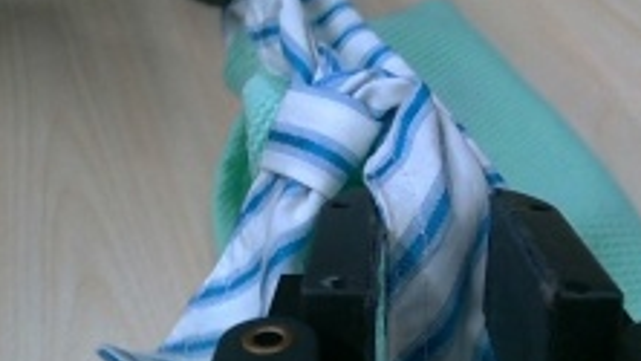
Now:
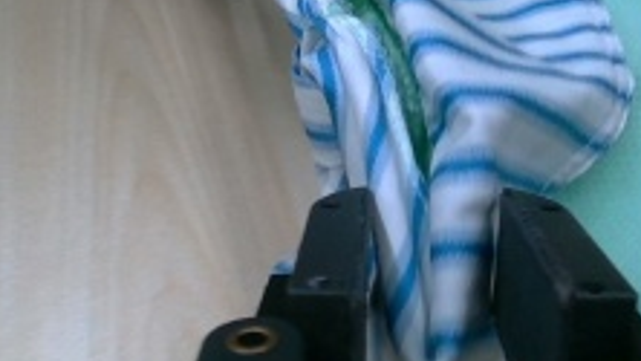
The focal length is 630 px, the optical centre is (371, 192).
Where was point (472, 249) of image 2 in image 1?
moved
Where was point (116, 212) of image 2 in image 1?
[61, 312]
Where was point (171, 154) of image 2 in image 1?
[107, 254]
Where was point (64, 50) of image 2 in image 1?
[14, 177]
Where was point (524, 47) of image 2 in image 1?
hidden
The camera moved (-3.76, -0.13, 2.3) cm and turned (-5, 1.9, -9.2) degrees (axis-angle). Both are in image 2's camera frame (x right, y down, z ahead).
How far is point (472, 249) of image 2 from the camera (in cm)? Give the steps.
Match in image 1: it moved, so can't triangulate
Estimated depth: about 9.6 cm
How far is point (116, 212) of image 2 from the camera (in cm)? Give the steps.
Match in image 1: (61, 312)
Lens distortion: small
With the camera's turn undone = (61, 312) rotated by (5, -1.9, 9.2) degrees = (27, 205)
Parallax in x = 27 - 116 = -89 px
Pixels from centre = 27 - 371 = -344 px
Depth = (focal length * move right - pixels from centre * move ahead) / parallax = (630 * (-3.76) - (-344) * 2.3) / (-89) = (-2368.8 - (-791.2)) / (-89) = -1577.6 / (-89) = 17.7 cm
